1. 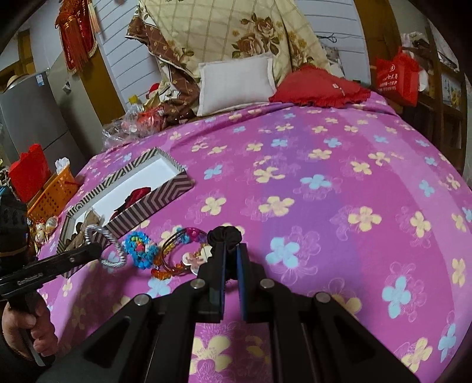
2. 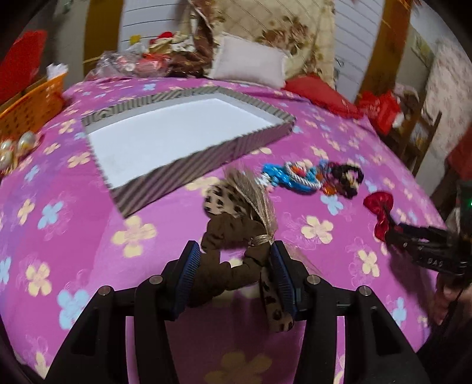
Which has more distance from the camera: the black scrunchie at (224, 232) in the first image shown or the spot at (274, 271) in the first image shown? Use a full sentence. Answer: Of the spot at (274, 271) in the first image shown and the black scrunchie at (224, 232) in the first image shown, the camera is farther from the spot at (274, 271) in the first image shown.
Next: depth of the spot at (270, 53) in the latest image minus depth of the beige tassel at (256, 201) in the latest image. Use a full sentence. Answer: Along the optical axis, the spot at (270, 53) in the latest image lies beyond the beige tassel at (256, 201) in the latest image by 0.643 metres.
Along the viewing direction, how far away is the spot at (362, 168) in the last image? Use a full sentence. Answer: Relative to the camera, the spot at (362, 168) in the last image sits at a depth of 0.322 metres.
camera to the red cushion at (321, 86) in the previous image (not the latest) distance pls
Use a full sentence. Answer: The z-distance from the camera to the red cushion at (321, 86) in the previous image (not the latest) is 0.474 metres.
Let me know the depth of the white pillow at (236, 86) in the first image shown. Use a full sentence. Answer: By my estimate, the white pillow at (236, 86) in the first image shown is 0.754 metres from the camera.
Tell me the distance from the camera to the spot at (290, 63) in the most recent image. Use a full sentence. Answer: Relative to the camera, the spot at (290, 63) in the most recent image sits at a depth of 0.847 metres.
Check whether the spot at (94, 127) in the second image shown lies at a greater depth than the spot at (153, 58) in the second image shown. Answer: nope
